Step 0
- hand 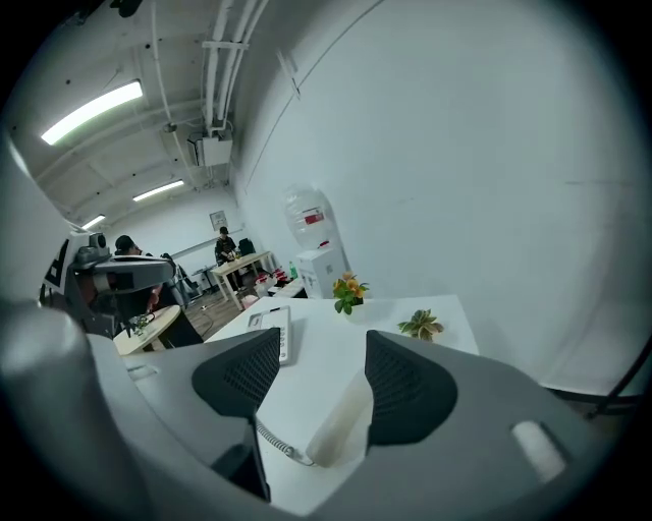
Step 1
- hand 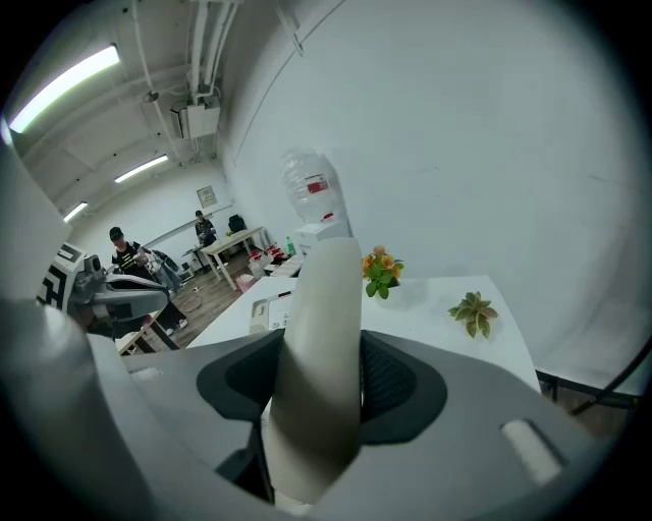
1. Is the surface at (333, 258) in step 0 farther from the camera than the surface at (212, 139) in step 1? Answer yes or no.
No
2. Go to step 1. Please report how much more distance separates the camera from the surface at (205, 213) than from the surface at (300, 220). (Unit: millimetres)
2149 mm
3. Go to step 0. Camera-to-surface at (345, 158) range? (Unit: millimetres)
819 mm
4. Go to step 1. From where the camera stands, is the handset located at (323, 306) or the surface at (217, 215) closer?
The handset located at (323, 306)
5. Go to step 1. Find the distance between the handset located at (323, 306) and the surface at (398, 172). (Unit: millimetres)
776 mm
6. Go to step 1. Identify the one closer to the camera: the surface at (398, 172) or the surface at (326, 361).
The surface at (326, 361)
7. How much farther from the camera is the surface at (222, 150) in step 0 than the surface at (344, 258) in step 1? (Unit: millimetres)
2022 mm
